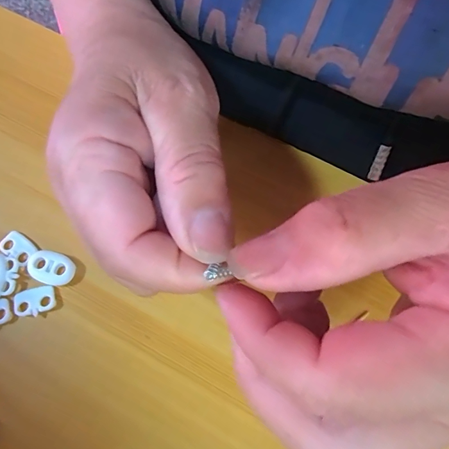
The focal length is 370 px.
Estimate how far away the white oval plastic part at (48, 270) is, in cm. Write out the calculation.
Opposite edges: (26, 268), (76, 268)
True size ≈ 2.4 cm
Size in the image = 76 − 26 = 50 px
Distance from the camera = focal length × true size ÷ size in the image = 370 × 2.4 ÷ 50 = 17.8 cm
